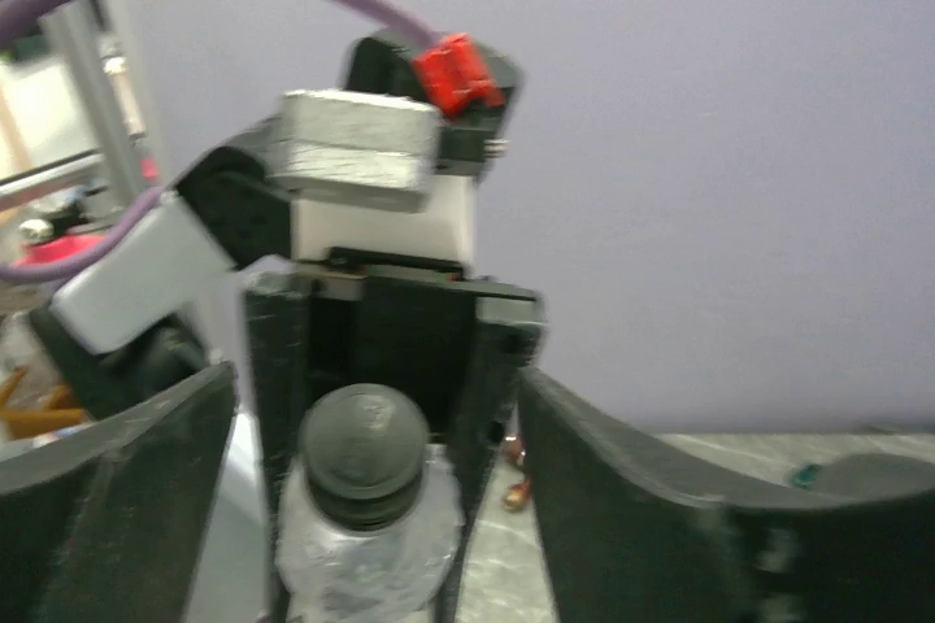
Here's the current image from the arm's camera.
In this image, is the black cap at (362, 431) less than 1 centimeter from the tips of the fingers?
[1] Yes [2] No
[2]

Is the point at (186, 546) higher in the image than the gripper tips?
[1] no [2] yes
[1]

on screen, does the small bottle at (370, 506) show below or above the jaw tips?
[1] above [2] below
[2]

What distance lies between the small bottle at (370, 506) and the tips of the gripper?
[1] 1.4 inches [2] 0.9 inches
[1]

